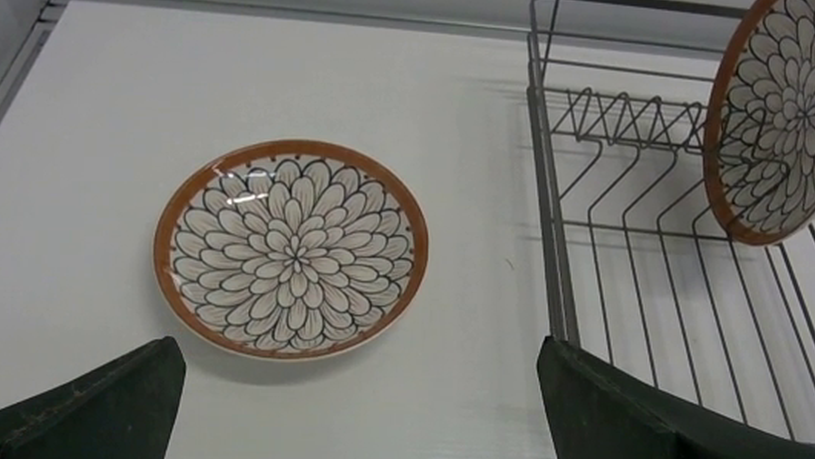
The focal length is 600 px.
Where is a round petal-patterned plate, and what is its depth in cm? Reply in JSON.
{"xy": [292, 241], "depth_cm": 48.6}
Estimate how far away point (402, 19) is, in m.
0.710
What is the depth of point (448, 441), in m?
0.415
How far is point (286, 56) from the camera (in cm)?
62.9
